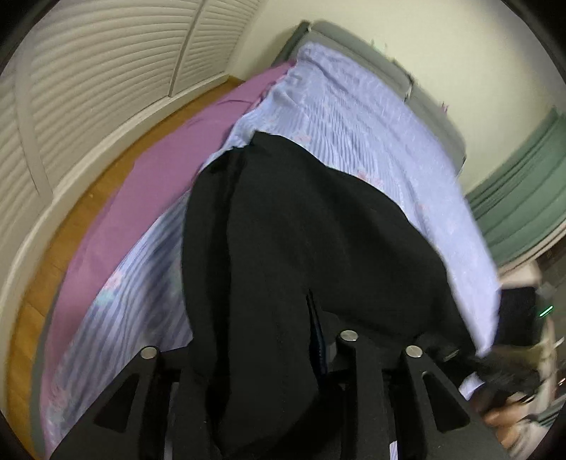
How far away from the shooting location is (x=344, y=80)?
822 millimetres

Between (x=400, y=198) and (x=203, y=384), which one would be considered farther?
(x=400, y=198)

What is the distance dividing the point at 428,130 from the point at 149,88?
1.89 m

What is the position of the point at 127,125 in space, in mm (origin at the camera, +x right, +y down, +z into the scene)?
(-719, -548, 725)

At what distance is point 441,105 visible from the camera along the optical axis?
1.32 metres

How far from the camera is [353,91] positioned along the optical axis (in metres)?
0.80

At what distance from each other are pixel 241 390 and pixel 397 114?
4.678 ft

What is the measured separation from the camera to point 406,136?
0.81 metres

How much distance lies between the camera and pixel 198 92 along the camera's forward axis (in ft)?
3.90

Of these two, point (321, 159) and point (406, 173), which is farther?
point (406, 173)

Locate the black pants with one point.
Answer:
[301, 230]

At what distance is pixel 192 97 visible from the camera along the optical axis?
45.13 inches

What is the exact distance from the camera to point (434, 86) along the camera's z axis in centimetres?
122.0

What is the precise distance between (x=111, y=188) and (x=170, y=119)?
1.966 feet

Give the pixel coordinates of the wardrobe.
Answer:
(88, 88)

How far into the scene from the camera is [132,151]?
78.6cm

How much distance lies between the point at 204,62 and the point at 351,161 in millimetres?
1455

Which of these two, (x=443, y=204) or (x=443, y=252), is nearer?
(x=443, y=252)

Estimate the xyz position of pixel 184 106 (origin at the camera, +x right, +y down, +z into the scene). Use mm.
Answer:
(-627, -874, 1111)
